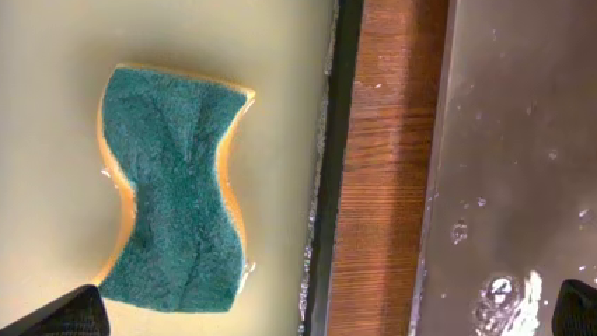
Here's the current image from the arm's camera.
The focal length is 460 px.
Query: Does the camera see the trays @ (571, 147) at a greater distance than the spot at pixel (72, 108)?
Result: Yes.
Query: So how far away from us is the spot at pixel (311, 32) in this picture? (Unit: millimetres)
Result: Around 255 millimetres.
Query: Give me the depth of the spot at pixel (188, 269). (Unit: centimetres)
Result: Around 23.7 centimetres.
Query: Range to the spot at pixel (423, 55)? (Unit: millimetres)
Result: Around 276 millimetres.
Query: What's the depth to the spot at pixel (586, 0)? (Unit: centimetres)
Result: Around 29.4 centimetres.
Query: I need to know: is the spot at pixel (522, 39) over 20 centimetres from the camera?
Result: Yes.
